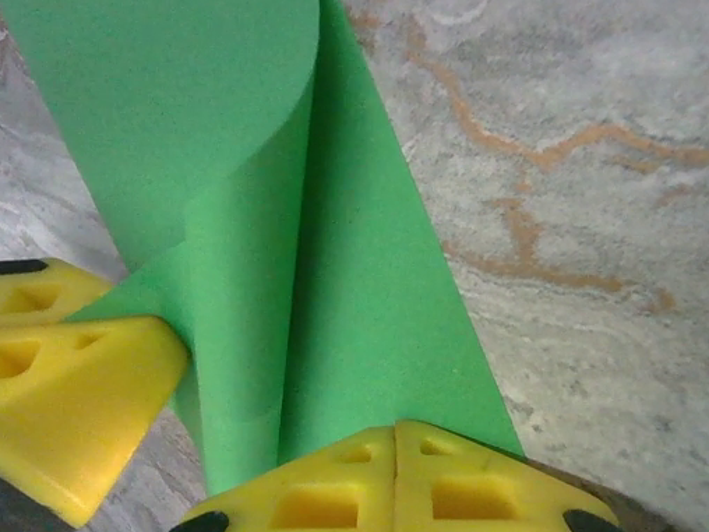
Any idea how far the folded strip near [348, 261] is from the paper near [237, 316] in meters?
0.020
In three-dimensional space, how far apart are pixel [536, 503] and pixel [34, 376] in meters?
0.089
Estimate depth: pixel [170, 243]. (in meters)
0.128
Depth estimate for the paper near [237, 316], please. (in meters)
0.088
